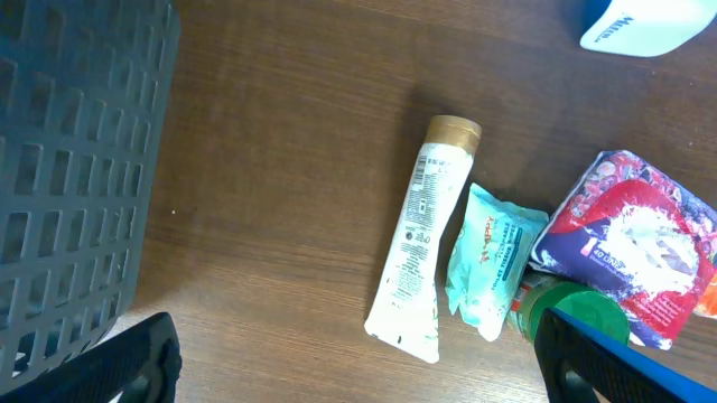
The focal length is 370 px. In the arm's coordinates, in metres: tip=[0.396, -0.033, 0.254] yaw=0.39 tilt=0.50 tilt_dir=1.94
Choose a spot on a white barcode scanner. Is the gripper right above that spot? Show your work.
White barcode scanner: at (643, 28)
Spot straight below the gripper: (354, 247)
Error right in the image: about 0.255 m
Error up in the image: about 0.201 m
Image right, in the arm's axes = (cos(yaw), sin(yaw)) = (cos(0.39), sin(0.39)) = (0.925, 0.380)
Image up, in the arm's axes = (-sin(yaw), cos(yaw)) = (-0.380, 0.925)
Move = error right * image right + error up * image up = 0.255 * (0.925, 0.380) + 0.201 * (-0.380, 0.925) = (0.159, 0.283) m
New position = tip + move = (0.396, -0.033) + (0.159, 0.283) = (0.555, 0.250) m
Length of the move = sqrt(0.159^2 + 0.283^2) = 0.325 m
Lined up (within 0.02 m)? 0.325 >= 0.02, so no
